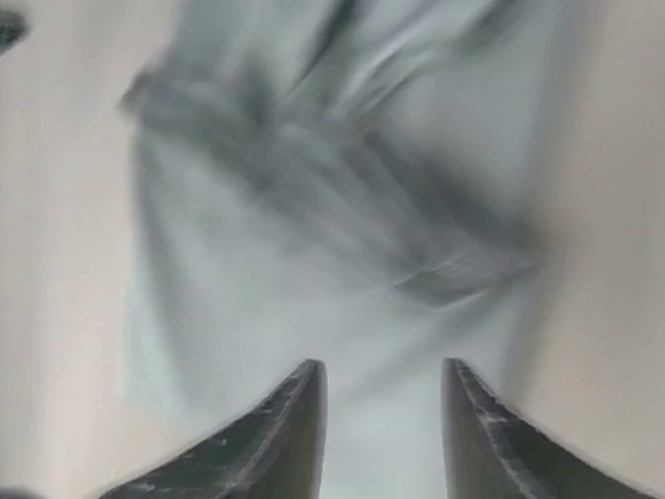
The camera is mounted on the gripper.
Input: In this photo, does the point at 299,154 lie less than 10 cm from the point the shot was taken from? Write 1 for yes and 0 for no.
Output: 0
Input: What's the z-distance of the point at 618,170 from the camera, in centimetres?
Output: 21.8 cm
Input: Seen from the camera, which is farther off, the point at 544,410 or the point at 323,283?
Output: the point at 323,283
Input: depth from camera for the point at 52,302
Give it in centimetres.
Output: 43.0 cm
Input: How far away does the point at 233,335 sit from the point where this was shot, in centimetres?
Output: 33.4 cm
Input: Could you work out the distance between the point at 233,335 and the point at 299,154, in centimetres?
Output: 10.2 cm
